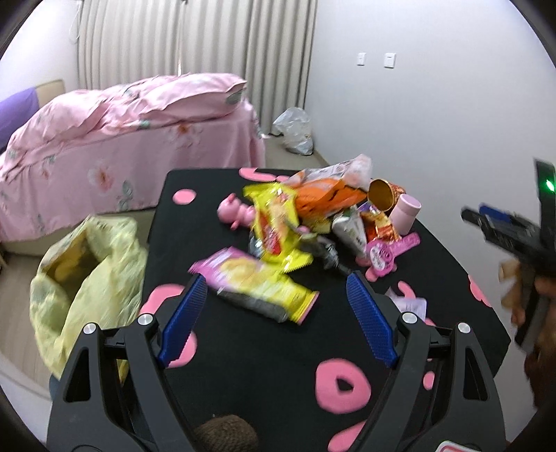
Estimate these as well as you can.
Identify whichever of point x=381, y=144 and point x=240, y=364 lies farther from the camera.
Point x=381, y=144

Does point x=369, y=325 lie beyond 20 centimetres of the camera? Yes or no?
No

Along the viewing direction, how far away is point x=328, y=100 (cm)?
157.1 centimetres

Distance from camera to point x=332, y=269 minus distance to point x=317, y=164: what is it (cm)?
-149.7 centimetres

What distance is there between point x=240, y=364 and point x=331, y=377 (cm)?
8.3 centimetres

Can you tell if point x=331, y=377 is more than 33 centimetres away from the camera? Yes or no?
No

